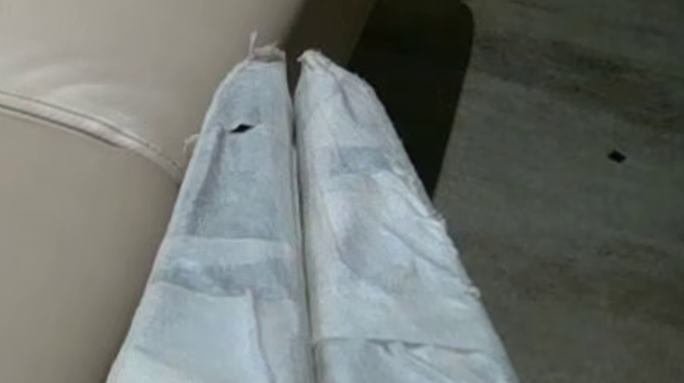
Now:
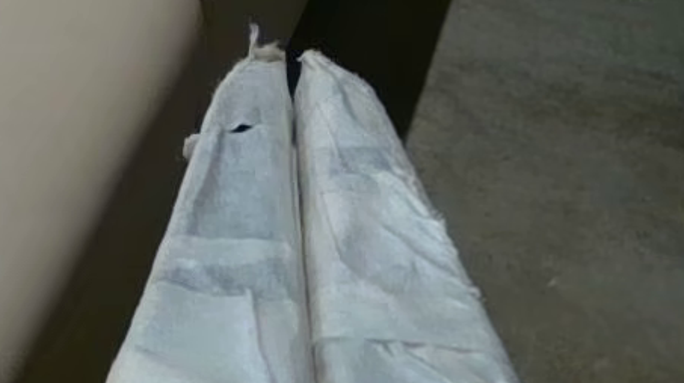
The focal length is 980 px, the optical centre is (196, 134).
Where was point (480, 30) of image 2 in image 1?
[470, 203]
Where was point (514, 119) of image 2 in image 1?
[508, 296]
